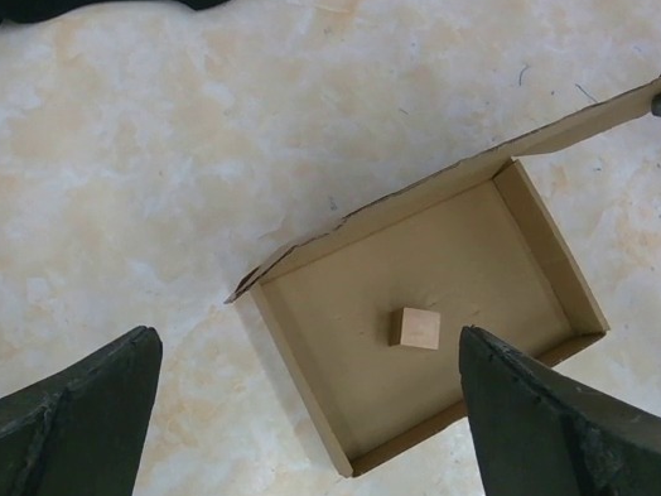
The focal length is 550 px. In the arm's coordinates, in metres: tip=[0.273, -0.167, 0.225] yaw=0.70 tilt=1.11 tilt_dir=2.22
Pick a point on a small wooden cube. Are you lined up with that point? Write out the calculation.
Small wooden cube: at (415, 322)
Going straight down, the gripper lands at: (273, 377)
Gap right in the picture ≈ 0.088 m
Gap up in the picture ≈ 0.034 m
Picture right, in the arm's axes = (cos(yaw), sin(yaw)) = (cos(0.70), sin(0.70)) = (0.765, 0.644)
Picture up, in the arm's axes = (-sin(yaw), cos(yaw)) = (-0.644, 0.765)
Move = gap right · picture right + gap up · picture up = 0.088 · (0.765, 0.644) + 0.034 · (-0.644, 0.765) = (0.045, 0.083) m
Goal = tip + move = (0.273, -0.167) + (0.045, 0.083) = (0.318, -0.084) m
Distance to move = √(0.045² + 0.083²) = 0.094 m
Lined up (within 0.02 m)? 0.094 ≥ 0.02, so no
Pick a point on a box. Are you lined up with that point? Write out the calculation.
Box: at (453, 249)
Going straight down, the gripper lands at: (273, 377)
Gap right in the picture ≈ 0.124 m
Gap up in the picture ≈ 0.090 m
Picture right, in the arm's axes = (cos(yaw), sin(yaw)) = (cos(0.70), sin(0.70)) = (0.765, 0.644)
Picture up, in the arm's axes = (-sin(yaw), cos(yaw)) = (-0.644, 0.765)
Move = gap right · picture right + gap up · picture up = 0.124 · (0.765, 0.644) + 0.090 · (-0.644, 0.765) = (0.037, 0.149) m
Goal = tip + move = (0.273, -0.167) + (0.037, 0.149) = (0.310, -0.018) m
Distance to move = √(0.037² + 0.149²) = 0.154 m
Lined up (within 0.02 m)? 0.154 ≥ 0.02, so no
